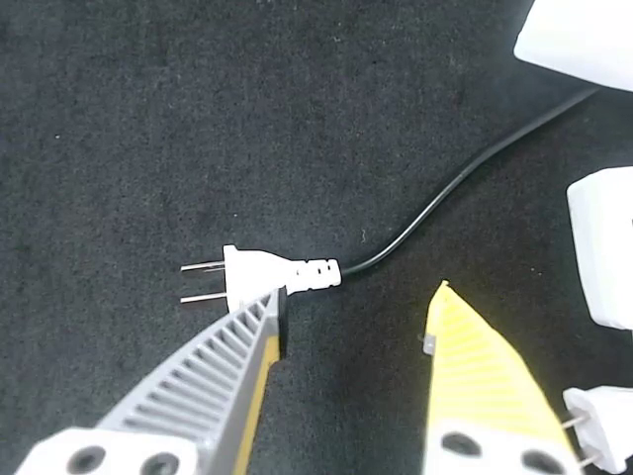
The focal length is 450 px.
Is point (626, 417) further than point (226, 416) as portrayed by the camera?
Yes

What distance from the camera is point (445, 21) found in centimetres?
16.9

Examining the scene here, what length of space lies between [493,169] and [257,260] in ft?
0.29

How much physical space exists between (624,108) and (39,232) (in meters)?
0.22

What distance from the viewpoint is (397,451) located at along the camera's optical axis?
15.0cm

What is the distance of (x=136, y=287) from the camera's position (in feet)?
0.53

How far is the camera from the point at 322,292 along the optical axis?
0.16m

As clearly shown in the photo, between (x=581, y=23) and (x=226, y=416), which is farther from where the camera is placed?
(x=581, y=23)

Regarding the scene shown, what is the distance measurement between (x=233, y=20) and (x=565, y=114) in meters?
0.13

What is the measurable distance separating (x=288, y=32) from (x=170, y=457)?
0.15 metres

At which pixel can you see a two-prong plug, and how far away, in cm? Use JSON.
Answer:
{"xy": [261, 278], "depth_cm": 14.9}

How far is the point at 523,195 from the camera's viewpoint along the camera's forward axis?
0.521ft

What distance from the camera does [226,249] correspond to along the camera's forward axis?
0.15m

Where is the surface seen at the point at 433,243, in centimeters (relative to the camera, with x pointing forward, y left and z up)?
(15.8, -4.5, -0.4)

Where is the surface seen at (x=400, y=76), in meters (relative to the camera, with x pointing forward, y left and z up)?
(0.167, -0.035, 0.057)

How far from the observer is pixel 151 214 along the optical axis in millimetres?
165

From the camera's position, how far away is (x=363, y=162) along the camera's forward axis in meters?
0.16

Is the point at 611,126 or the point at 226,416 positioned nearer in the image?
the point at 226,416
